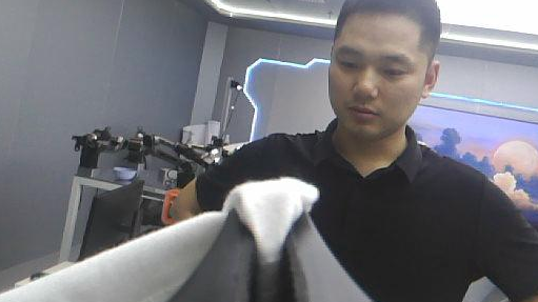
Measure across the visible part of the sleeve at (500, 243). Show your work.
Actual size ~ 10.6 cm
Edge pixels: (477, 264), (527, 221)
Size in pixels = sqrt((527 - 477)**2 + (264 - 221)**2) = 66 px
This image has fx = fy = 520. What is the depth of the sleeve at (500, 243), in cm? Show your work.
Distance = focal length * actual size / size in pixels = 520 * 10.6 / 66 = 83.5 cm
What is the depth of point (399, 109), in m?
0.839
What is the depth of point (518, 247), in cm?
81.7
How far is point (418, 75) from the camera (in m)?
0.829
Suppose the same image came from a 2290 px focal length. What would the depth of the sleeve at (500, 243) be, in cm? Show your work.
Distance = focal length * actual size / size in pixels = 2290 * 10.6 / 66 = 367.8 cm
